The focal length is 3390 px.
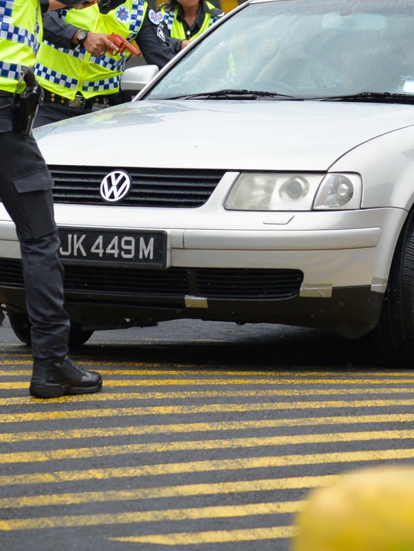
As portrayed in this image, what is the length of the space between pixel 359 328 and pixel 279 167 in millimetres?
816

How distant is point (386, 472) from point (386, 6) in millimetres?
11669

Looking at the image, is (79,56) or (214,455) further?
(79,56)

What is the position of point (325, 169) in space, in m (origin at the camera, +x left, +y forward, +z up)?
(-0.45, 12.88, 0.40)

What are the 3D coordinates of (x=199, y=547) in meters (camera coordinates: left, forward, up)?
(0.02, 8.53, -0.68)

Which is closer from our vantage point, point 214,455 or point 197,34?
point 214,455

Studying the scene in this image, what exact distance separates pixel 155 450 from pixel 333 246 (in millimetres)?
2397

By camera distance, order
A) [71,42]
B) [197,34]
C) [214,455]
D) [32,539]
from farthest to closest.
[197,34]
[71,42]
[214,455]
[32,539]

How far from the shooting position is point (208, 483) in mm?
9800

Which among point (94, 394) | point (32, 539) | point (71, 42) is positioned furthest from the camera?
point (71, 42)

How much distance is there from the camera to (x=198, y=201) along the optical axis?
13.1m

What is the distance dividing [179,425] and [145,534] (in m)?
2.56

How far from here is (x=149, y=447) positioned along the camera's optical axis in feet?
35.2

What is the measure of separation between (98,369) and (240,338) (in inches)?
105

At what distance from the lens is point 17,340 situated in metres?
15.8

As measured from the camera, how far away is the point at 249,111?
47.9 ft

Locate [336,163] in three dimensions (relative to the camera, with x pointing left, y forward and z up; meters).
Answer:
(-0.49, 12.92, 0.43)

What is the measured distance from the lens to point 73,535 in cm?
875

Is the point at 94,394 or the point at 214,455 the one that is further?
the point at 94,394

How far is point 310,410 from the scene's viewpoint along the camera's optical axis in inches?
468

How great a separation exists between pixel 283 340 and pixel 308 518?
1200 cm

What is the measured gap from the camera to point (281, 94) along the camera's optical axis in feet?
49.9

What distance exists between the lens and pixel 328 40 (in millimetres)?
15528
